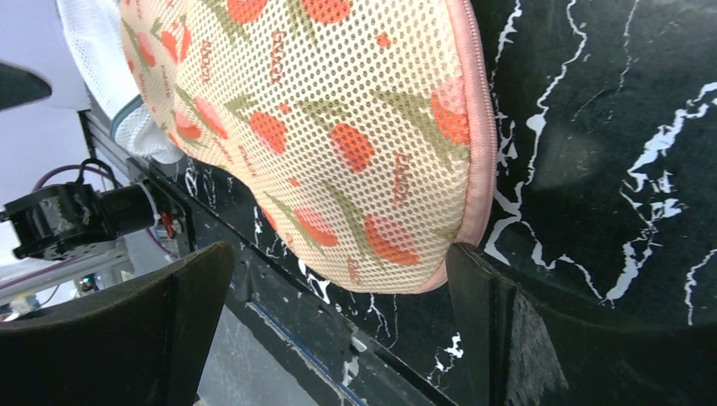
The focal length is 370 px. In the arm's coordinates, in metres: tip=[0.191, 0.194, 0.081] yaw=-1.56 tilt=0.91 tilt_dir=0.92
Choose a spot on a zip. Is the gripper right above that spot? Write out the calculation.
Zip: at (482, 127)
Where the gripper would land: (373, 233)
Offset right in the picture ≈ 0.043 m
Offset up in the picture ≈ 0.051 m
Picture right, in the arm's axes = (cos(yaw), sin(yaw)) = (cos(-1.56), sin(-1.56)) = (0.011, -1.000)
Picture up, in the arm's axes = (-sin(yaw), cos(yaw)) = (1.000, 0.011)
Move = offset right × picture right + offset up × picture up = 0.043 × (0.011, -1.000) + 0.051 × (1.000, 0.011) = (0.051, -0.042) m
Target = tip + move = (0.191, 0.194) + (0.051, -0.042) = (0.242, 0.152) m
Length of the move = √(0.051² + (-0.042)²) = 0.066 m
Lined up (within 0.02 m)? 0.066 ≥ 0.02, so no
